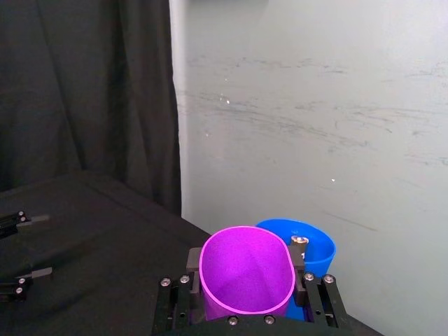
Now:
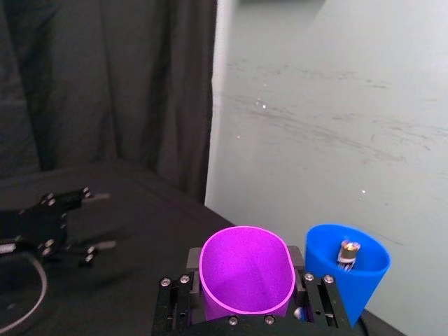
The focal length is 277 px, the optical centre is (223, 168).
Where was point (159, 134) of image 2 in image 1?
[124, 140]
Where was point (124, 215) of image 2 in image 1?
[83, 231]
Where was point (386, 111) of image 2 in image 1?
[346, 96]
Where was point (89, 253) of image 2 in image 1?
[21, 284]
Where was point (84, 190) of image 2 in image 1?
[20, 214]
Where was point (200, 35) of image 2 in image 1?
[155, 33]
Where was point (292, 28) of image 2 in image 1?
[246, 18]
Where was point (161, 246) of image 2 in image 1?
[121, 260]
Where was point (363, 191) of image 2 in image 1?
[333, 180]
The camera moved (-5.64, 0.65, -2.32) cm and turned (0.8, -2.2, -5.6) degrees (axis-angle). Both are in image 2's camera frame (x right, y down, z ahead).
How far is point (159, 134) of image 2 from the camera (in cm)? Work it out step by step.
In image 1: (124, 140)
Lens distortion: small
Corrected for the turn = (124, 140) rotated by (-0.8, 2.2, 5.6) degrees = (139, 135)
Disparity in x = 139 - 159 = -20 px
Pixels from centre = 139 - 223 = -84 px
Depth = (focal length · move right - pixels from centre · move ahead) / disparity = (277 · (-5.64) - (-84) · (-2.32)) / (-20) = (-1562.28 - 194.88) / (-20) = -1757.16 / (-20) = 87.9 cm
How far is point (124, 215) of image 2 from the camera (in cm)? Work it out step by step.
In image 1: (83, 231)
Lens distortion: small
Corrected for the turn = (83, 231) rotated by (-0.8, 2.2, 5.6) degrees = (90, 221)
Disparity in x = 90 - 124 = -34 px
Pixels from centre = 90 - 223 = -133 px
Depth = (focal length · move right - pixels from centre · move ahead) / disparity = (277 · (-5.64) - (-133) · (-2.32)) / (-34) = (-1562.28 - 308.56) / (-34) = -1870.84 / (-34) = 55.0 cm
